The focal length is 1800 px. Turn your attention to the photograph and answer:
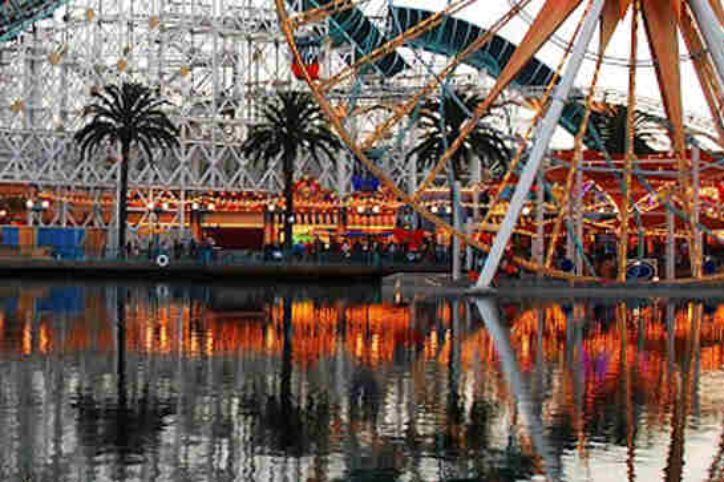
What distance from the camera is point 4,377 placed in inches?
1155

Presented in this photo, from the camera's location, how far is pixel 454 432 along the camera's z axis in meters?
23.7

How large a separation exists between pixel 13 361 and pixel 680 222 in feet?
142

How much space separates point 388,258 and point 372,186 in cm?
352

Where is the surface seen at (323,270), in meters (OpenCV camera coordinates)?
(-1.56, 1.17, 72.73)

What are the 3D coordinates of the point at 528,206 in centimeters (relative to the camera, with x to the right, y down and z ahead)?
(615, -131, 6804)

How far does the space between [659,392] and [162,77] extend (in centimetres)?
5152

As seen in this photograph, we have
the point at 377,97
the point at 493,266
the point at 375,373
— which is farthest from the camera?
the point at 377,97

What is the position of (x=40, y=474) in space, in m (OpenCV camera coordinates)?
(-3.53, 2.57, 19.75)

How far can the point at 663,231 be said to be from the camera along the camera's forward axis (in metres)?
69.1

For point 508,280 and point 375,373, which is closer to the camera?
point 375,373

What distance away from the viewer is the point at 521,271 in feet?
206

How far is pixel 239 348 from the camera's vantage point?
36.8 m

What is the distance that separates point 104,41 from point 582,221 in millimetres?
27587

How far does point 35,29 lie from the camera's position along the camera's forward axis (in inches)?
2953

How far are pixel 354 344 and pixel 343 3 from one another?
9323 millimetres

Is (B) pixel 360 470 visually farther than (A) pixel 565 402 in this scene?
No

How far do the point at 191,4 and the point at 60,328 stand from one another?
125 ft

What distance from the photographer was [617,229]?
2405 inches

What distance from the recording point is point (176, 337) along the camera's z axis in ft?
129

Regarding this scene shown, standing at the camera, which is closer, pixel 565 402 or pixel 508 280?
pixel 565 402

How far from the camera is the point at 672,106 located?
44.8m

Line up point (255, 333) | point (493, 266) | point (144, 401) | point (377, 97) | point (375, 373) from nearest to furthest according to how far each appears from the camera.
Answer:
point (144, 401) → point (375, 373) → point (255, 333) → point (493, 266) → point (377, 97)
